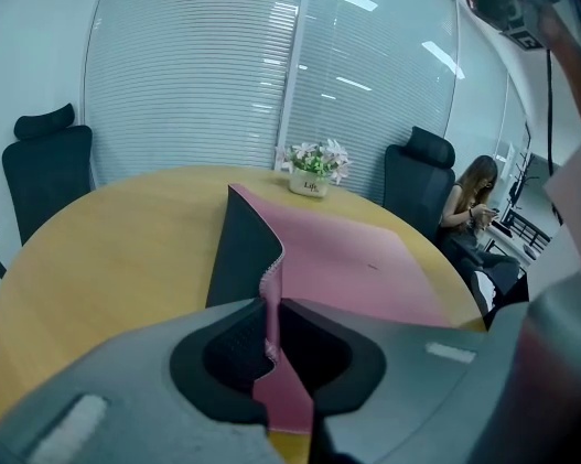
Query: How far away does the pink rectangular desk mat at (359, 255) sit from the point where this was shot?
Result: 31.4 cm
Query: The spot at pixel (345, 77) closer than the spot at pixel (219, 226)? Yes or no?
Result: no
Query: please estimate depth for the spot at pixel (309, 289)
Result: 22.4 cm
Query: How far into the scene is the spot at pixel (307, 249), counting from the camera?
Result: 29.8 cm
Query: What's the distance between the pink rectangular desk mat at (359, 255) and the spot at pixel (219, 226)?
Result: 27.7 cm
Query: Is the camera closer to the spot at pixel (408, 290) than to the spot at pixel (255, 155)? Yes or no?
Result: yes
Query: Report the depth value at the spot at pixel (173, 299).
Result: 16.4 cm
